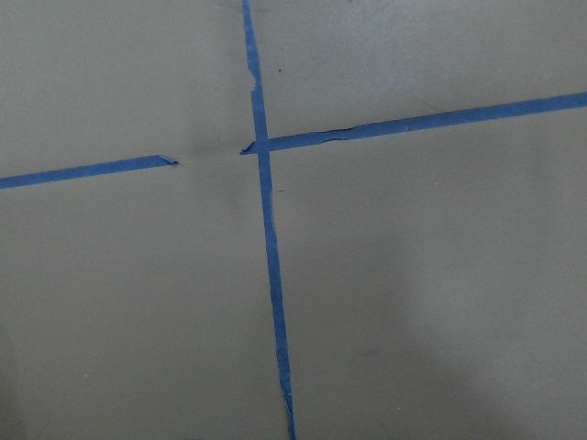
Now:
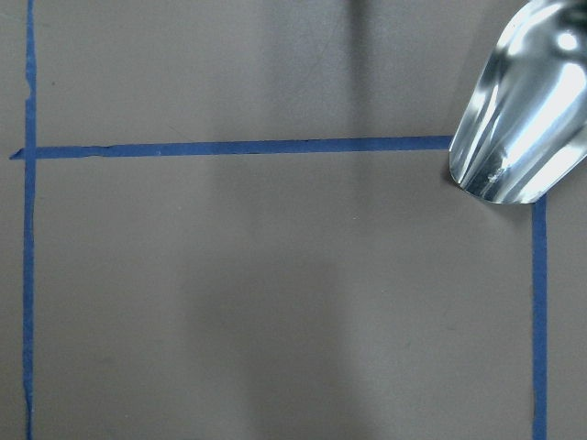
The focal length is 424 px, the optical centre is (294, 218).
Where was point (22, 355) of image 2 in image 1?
[276, 354]
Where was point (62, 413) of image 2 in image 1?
[326, 411]
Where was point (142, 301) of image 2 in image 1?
[403, 286]
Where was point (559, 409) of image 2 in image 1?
out of view
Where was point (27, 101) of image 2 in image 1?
[252, 92]
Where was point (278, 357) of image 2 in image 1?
[567, 331]
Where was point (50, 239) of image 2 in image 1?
[294, 233]
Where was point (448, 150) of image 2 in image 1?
out of view
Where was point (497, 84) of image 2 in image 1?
out of view
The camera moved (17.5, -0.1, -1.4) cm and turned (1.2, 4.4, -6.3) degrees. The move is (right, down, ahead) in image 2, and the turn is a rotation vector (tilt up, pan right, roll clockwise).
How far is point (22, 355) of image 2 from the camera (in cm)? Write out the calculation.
Same point in image 1: (276, 354)
Lens distortion: small
Corrected for the turn = (276, 354) rotated by (-1.2, -4.4, 6.3) degrees = (227, 360)
Parallax in x = 227 - 22 = 205 px
Pixels from centre = 227 - 294 = -67 px
Depth = (focal length × move right - pixels from centre × move ahead) / parallax = (424 × 17.5 - (-67) × (-1.4)) / 205 = (7420 - 93.8) / 205 = 7326.2 / 205 = 35.7 cm
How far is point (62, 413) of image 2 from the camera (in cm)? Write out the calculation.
Same point in image 1: (326, 411)
Lens distortion: small
Corrected for the turn = (326, 411) rotated by (-1.2, -4.4, 6.3) degrees = (272, 422)
Parallax in x = 272 - 62 = 210 px
Pixels from centre = 272 - 294 = -22 px
Depth = (focal length × move right - pixels from centre × move ahead) / parallax = (424 × 17.5 - (-22) × (-1.4)) / 210 = (7420 - 30.8) / 210 = 7389.2 / 210 = 35.2 cm
